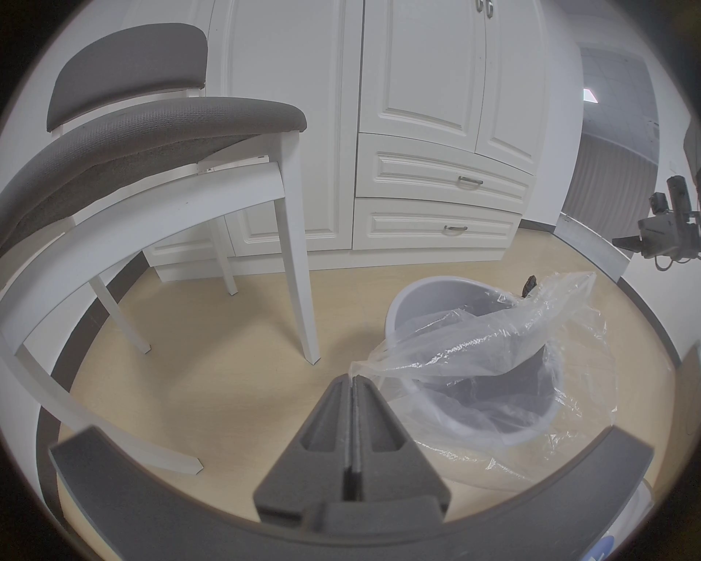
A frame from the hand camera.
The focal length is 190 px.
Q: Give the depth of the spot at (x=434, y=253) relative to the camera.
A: 724 millimeters
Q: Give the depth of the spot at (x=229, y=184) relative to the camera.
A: 134 millimeters
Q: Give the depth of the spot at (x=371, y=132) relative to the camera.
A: 427 millimeters
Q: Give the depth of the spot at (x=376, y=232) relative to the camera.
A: 624 millimeters
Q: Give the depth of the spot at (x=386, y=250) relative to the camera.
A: 679 millimeters
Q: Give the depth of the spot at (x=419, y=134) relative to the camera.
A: 439 millimeters
